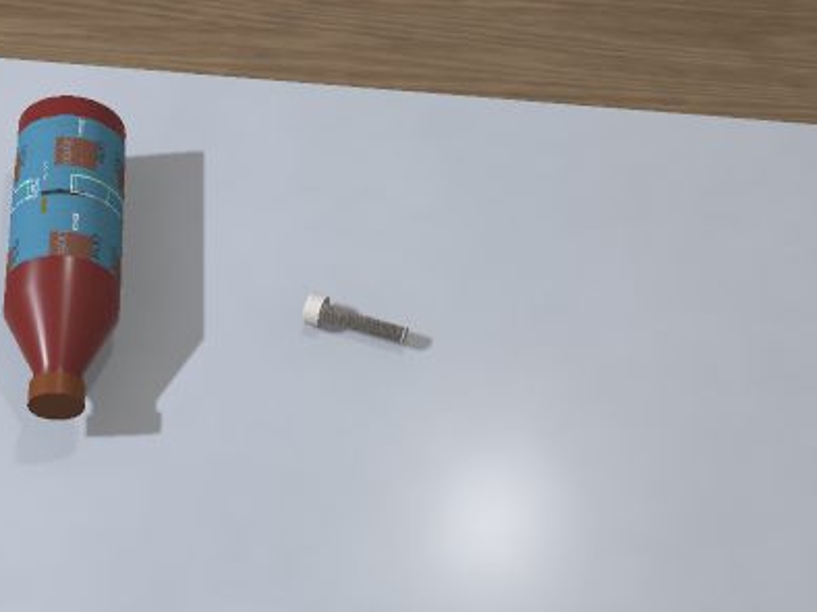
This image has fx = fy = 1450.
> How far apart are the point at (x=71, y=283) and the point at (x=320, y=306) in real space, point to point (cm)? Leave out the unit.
14
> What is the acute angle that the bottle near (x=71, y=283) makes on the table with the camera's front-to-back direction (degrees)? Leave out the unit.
1
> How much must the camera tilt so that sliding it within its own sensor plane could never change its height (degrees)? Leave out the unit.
33
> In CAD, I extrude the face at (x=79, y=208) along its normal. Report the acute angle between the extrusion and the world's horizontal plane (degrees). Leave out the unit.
63
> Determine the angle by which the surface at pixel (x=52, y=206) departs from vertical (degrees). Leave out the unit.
89
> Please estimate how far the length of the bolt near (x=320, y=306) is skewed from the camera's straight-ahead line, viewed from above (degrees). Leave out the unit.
68
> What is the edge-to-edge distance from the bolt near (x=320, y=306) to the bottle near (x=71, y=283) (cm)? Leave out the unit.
10
